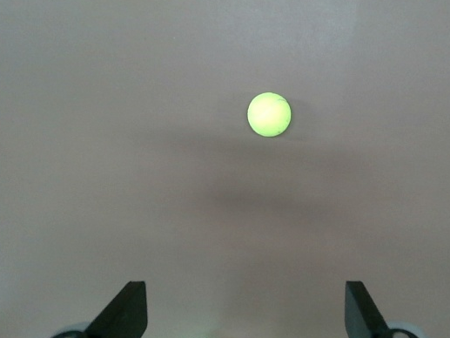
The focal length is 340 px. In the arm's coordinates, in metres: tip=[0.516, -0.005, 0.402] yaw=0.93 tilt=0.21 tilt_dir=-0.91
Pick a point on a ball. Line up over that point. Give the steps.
Ball: at (270, 114)
Where the gripper would land: (274, 131)
Offset right in the image ≈ -0.005 m
Offset up in the image ≈ 0.028 m
Image right, in the arm's axes = (cos(yaw), sin(yaw)) = (cos(0.93), sin(0.93)) = (0.598, 0.802)
Image up, in the arm's axes = (-sin(yaw), cos(yaw)) = (-0.802, 0.598)
Move = offset right * image right + offset up * image up = -0.005 * (0.598, 0.802) + 0.028 * (-0.802, 0.598) = (-0.025, 0.013) m
New position = tip + move = (0.516, -0.005) + (-0.025, 0.013) = (0.491, 0.008) m
Distance to move = sqrt((-0.025)^2 + 0.013^2) = 0.028 m
Already lined up (within 0.02 m)? 0.028 >= 0.02, so no
